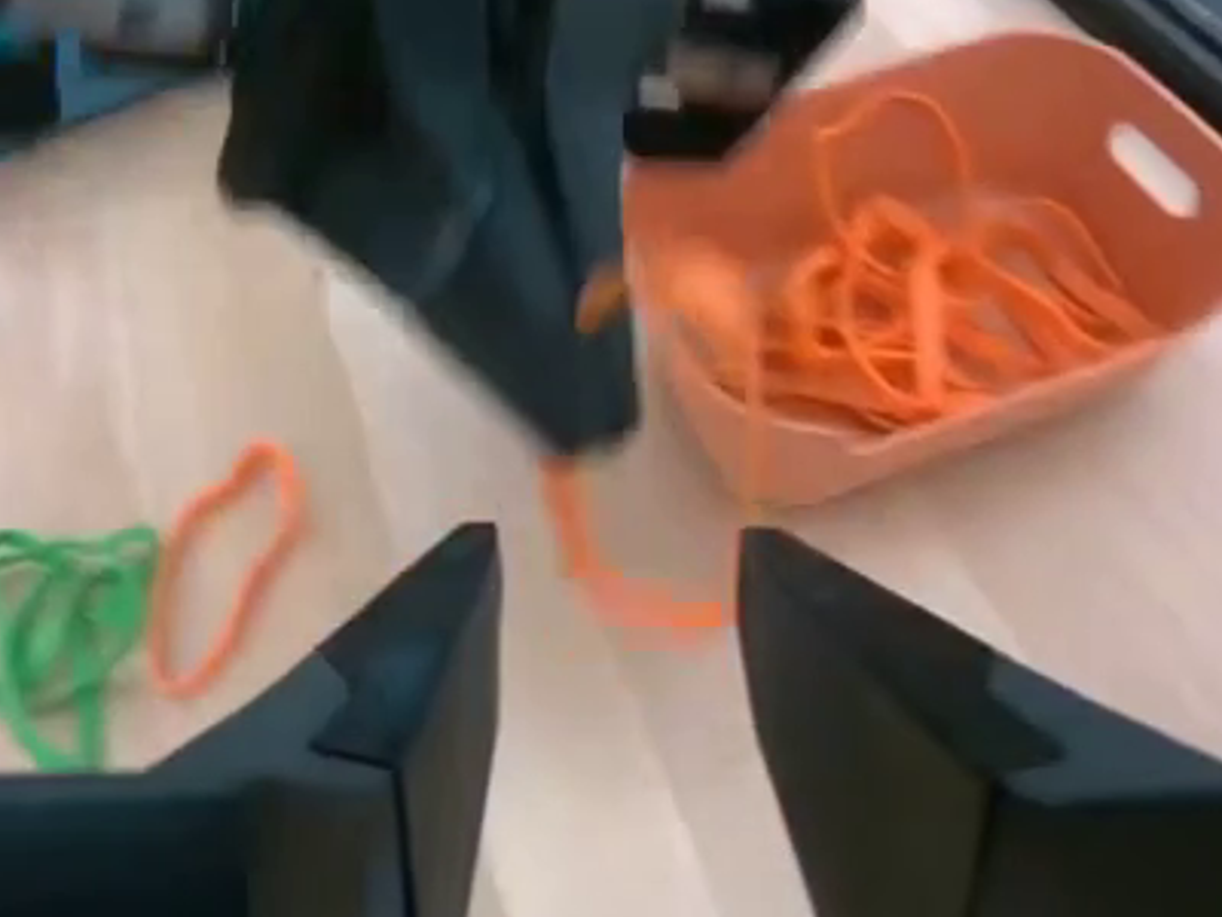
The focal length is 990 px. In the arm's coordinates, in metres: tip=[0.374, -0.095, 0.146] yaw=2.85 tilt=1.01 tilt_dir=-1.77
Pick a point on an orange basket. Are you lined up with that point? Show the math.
Orange basket: at (1086, 139)
Where the gripper would land, going straight down: (666, 862)
Gap right in the picture: about 0.139 m
Gap up in the picture: about 0.187 m
Picture right, in the arm's axes = (cos(yaw), sin(yaw)) = (cos(2.85), sin(2.85)) = (-0.958, 0.287)
Picture up, in the arm's axes = (-sin(yaw), cos(yaw)) = (-0.287, -0.958)
Move = gap right * picture right + gap up * picture up = 0.139 * (-0.958, 0.287) + 0.187 * (-0.287, -0.958) = (-0.187, -0.139) m
Goal = tip + move = (0.374, -0.095) + (-0.187, -0.139) = (0.187, -0.234) m
Distance to move = sqrt((-0.187)^2 + (-0.139)^2) = 0.233 m
Lined up (within 0.02 m)? 0.233 >= 0.02, so no
